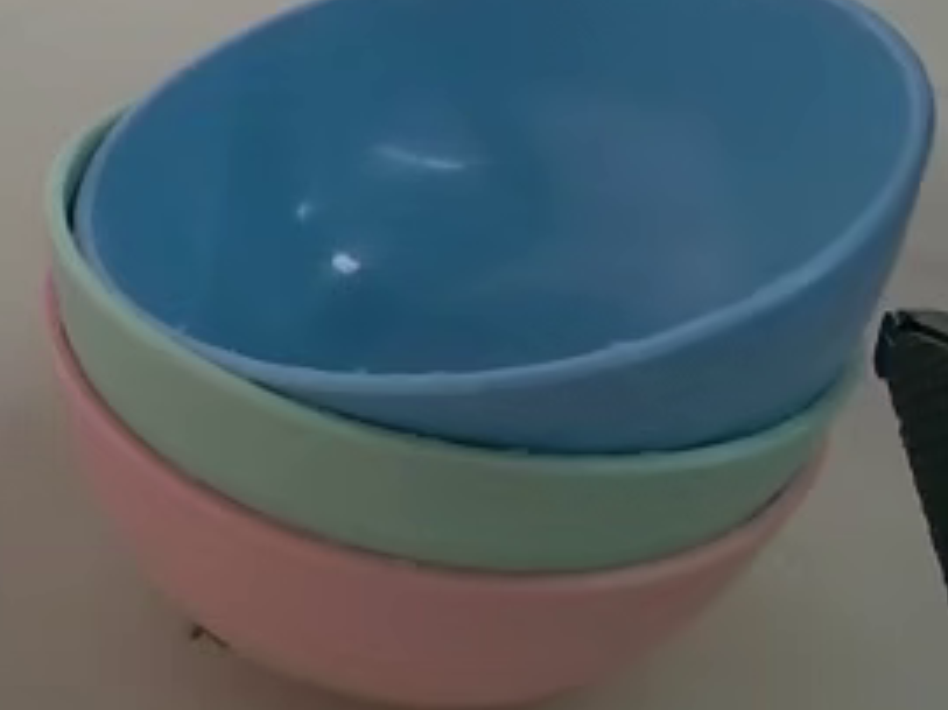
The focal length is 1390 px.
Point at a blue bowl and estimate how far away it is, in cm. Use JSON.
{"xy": [526, 201], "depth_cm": 27.3}
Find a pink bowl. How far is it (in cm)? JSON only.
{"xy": [369, 624], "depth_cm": 18.8}
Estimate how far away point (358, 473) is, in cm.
17.5
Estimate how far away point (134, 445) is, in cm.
19.8
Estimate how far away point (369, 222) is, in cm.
27.6
